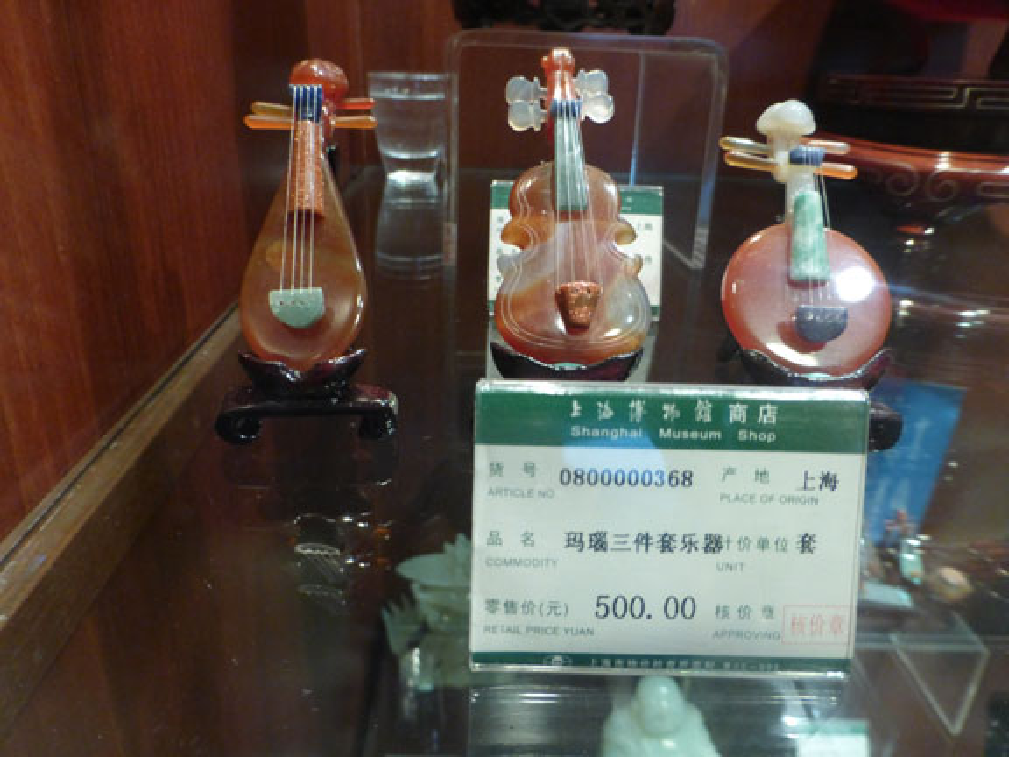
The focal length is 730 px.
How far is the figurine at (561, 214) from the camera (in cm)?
25.4
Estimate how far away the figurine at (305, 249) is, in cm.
25.2
